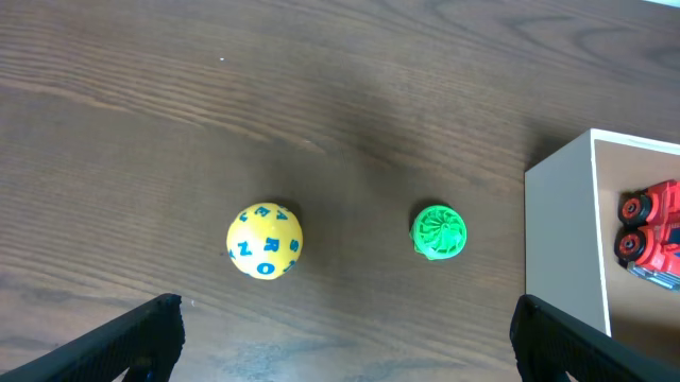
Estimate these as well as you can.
I'd like to know the width of the green disc. Give it in cm. No need to be exact.
Best guess: 5 centimetres.
How far is the green disc from me, looking through this camera? Give it in cm. No need to be exact.
Estimated at 33 centimetres.
